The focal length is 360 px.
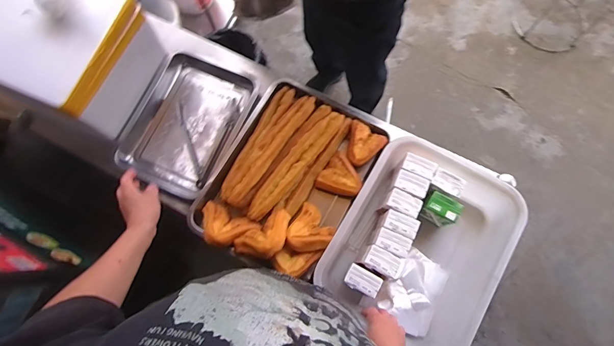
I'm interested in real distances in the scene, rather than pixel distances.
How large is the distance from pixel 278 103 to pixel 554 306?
1.406 meters

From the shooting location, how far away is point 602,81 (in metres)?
1.713

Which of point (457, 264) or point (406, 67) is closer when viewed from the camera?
point (457, 264)

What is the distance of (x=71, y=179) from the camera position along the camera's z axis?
1.168 metres

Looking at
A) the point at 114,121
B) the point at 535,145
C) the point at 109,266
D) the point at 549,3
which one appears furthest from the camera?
the point at 549,3

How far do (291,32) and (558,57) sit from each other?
1.330 meters

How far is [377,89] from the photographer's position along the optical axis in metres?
1.302

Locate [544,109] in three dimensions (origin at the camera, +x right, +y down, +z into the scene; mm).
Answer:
(1126, -300, 1710)

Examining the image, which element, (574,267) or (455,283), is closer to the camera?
(455,283)

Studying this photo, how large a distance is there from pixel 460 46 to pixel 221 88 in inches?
53.68

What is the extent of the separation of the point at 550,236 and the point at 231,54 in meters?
1.499

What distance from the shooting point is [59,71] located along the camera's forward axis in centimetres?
81.9

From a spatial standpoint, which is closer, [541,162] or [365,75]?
[365,75]

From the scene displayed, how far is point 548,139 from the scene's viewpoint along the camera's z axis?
5.465ft

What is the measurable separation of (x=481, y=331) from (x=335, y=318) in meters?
1.321

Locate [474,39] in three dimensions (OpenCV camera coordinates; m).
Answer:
(0.833, -0.663, 1.796)

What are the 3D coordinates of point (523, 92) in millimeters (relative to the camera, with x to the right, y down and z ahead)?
(1034, -386, 1725)

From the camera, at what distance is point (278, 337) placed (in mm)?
285

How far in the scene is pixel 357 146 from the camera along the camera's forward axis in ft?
2.782

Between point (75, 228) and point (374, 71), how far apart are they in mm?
1098

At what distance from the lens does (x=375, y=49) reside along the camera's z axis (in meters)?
1.013

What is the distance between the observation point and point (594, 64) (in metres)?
1.726

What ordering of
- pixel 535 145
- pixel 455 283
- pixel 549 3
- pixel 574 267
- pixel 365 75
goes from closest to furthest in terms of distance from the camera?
pixel 455 283, pixel 365 75, pixel 574 267, pixel 535 145, pixel 549 3
